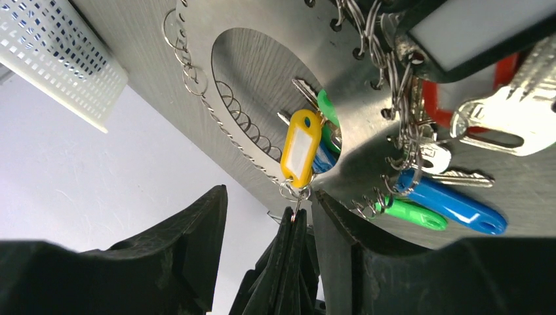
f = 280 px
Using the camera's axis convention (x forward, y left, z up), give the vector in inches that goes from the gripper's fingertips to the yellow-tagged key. (0.0, -0.7, 1.3)
